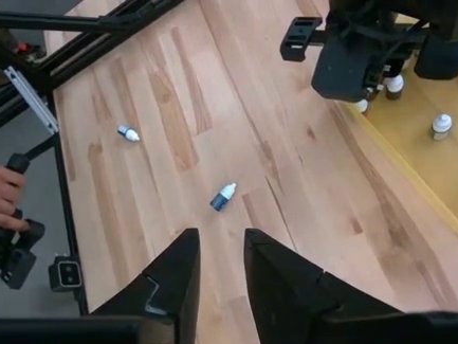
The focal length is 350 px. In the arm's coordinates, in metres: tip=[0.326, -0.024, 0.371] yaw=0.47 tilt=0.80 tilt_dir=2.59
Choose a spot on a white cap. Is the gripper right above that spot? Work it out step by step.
White cap: at (442, 123)
Spot straight below the gripper: (347, 281)
Error right in the image ≈ 0.126 m
Error up in the image ≈ 0.170 m
Image right, in the arm's axes = (cos(yaw), sin(yaw)) = (cos(0.47), sin(0.47)) = (0.892, 0.453)
Image up, in the arm's axes = (-sin(yaw), cos(yaw)) = (-0.453, 0.892)
Move = error right × image right + error up × image up = 0.126 × (0.892, 0.453) + 0.170 × (-0.453, 0.892) = (0.035, 0.209) m
Target = tip + move = (0.326, -0.024) + (0.035, 0.209) = (0.361, 0.185) m
Length of the move = √(0.035² + 0.209²) = 0.212 m
Lined up (within 0.02 m)? 0.212 ≥ 0.02, so no
